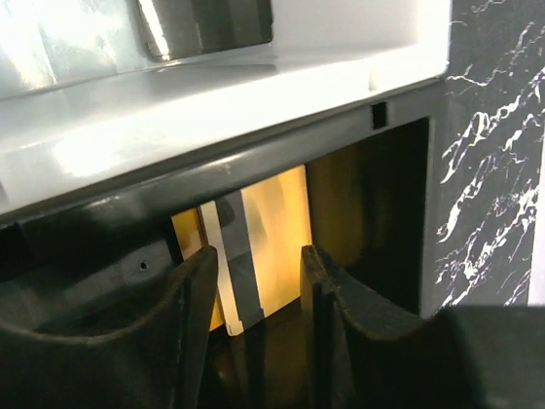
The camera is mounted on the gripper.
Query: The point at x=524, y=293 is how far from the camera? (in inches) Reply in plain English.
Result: About 19.4 inches.
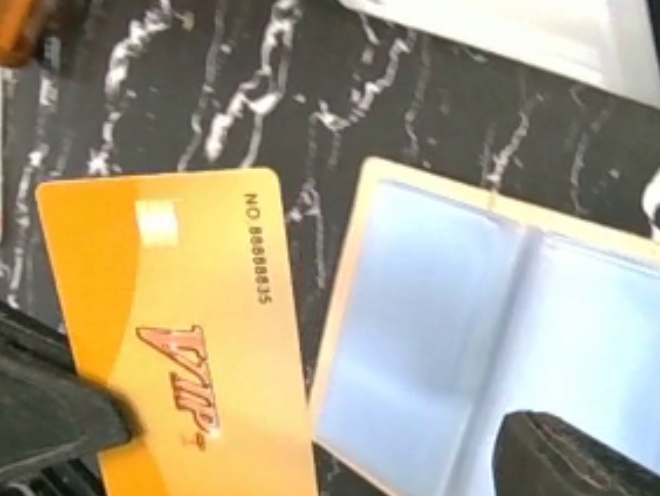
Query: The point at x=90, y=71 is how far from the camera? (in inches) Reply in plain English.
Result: About 19.9 inches.
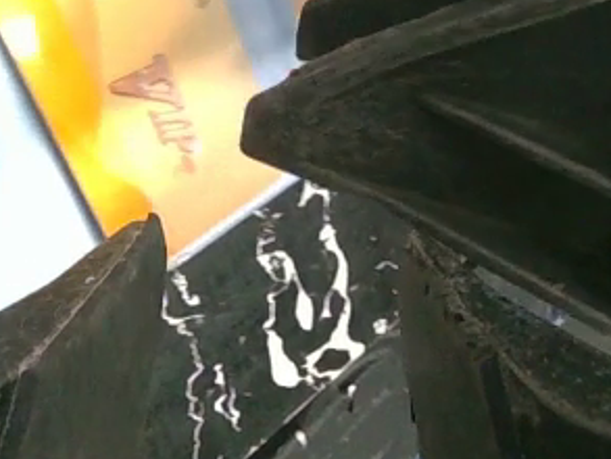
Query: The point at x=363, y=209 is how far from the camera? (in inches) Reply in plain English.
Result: About 11.2 inches.
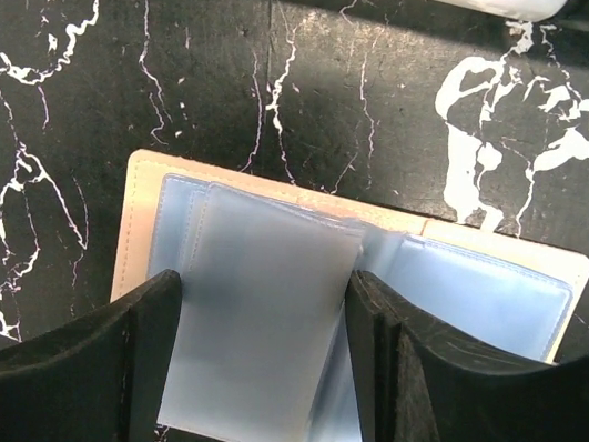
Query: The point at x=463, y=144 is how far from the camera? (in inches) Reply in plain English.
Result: About 5.5 inches.
